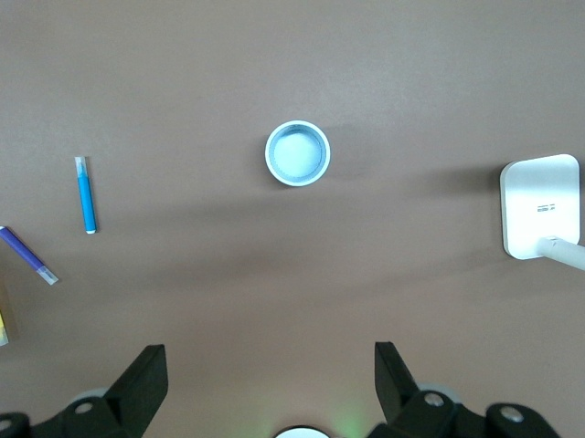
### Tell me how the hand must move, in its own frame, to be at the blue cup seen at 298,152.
2.1 cm to the right, 12.0 cm up, 41.5 cm forward

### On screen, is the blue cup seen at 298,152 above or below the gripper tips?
above

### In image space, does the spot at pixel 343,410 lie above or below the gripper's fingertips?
below

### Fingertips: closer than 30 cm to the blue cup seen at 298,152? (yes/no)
no

